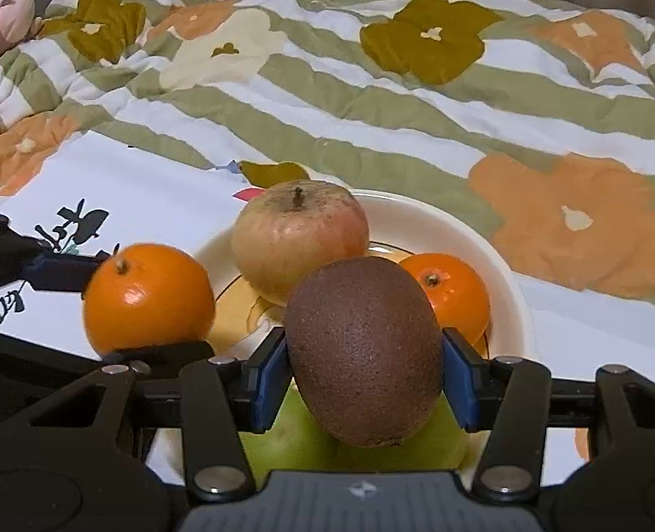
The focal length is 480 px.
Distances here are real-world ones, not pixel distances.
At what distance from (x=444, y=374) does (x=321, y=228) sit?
0.126m

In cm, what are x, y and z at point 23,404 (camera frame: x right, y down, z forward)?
(-8.3, 3.9, 11.0)

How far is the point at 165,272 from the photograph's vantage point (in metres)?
0.193

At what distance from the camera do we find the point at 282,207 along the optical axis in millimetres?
250

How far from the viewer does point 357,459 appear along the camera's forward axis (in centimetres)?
19.0

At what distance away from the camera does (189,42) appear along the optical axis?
3.050ft

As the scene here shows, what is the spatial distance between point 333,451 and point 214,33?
954mm

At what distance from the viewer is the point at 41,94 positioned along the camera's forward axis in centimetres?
87.1

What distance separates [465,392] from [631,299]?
463mm

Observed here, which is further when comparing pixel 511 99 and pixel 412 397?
pixel 511 99

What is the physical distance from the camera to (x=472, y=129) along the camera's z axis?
662mm

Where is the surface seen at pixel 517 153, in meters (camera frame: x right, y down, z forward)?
(0.257, -0.151, 0.615)

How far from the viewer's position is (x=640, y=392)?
0.077 meters

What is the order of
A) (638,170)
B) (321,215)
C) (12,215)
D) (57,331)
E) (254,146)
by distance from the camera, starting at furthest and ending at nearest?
(254,146) > (638,170) > (12,215) > (57,331) > (321,215)

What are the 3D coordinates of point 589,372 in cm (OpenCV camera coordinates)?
(14.4, 6.3, 24.0)

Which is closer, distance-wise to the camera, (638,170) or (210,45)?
(638,170)

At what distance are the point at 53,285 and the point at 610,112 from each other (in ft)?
2.302

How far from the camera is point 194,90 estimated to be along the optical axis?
32.20 inches

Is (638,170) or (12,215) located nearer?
(12,215)

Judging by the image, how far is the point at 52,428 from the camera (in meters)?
0.066

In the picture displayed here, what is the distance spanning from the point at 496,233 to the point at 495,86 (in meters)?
0.278

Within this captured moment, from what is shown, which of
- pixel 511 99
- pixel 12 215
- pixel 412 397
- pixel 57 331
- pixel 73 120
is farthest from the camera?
pixel 73 120

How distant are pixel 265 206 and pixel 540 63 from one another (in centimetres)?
60.7
